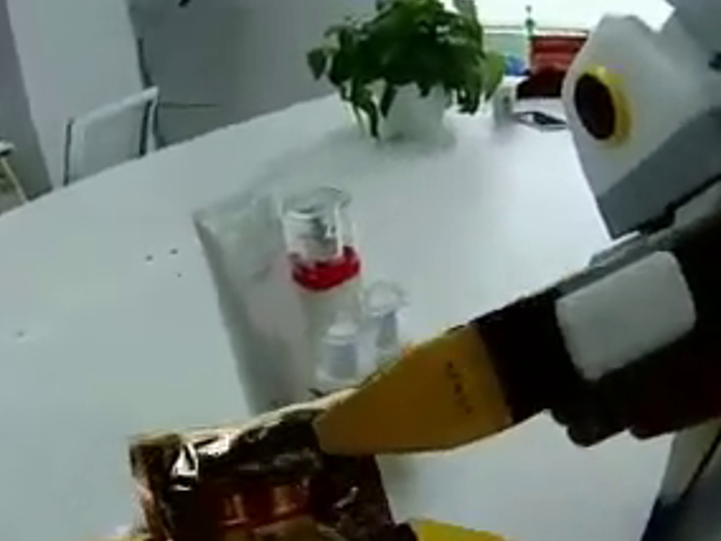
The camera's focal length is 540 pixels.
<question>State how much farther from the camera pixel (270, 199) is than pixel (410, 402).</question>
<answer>~16.2 cm</answer>
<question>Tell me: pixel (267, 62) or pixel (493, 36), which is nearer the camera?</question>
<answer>pixel (493, 36)</answer>
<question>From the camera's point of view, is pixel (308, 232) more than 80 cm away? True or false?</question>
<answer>false</answer>
